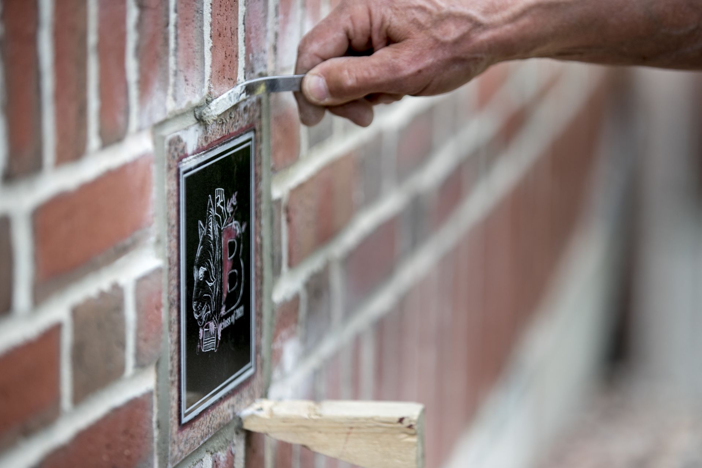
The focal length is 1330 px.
need width of the wooden board at (345, 429)
Report lengths in centimeters. Digits only.
=> 4.5
What's the depth of the wooden board at (345, 429) in this frame in centimeters? Digits only.
=> 100.9
